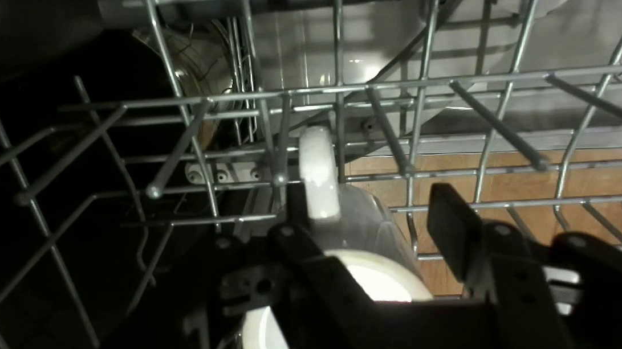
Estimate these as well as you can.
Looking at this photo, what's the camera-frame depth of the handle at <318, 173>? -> Looking through the camera, the handle at <318, 173> is about 16.7 cm away.
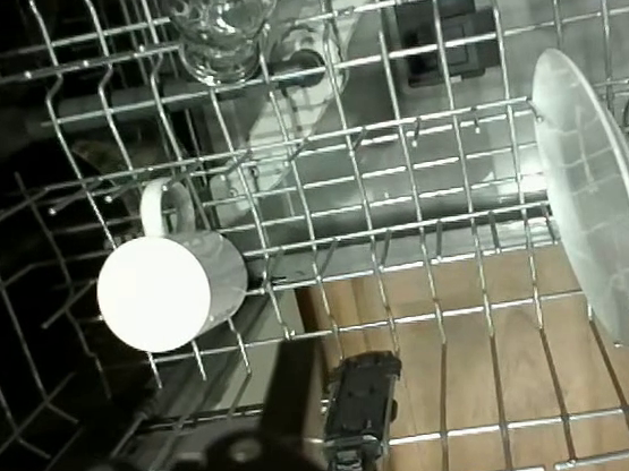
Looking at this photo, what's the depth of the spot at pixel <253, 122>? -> Looking through the camera, the spot at pixel <253, 122> is about 67.8 cm away.
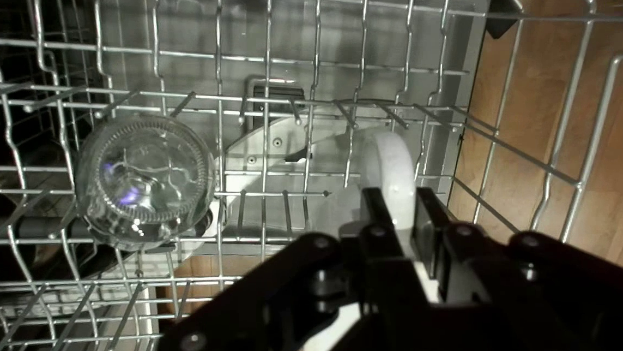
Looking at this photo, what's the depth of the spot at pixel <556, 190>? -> Looking through the camera, the spot at pixel <556, 190> is about 112.3 cm away.
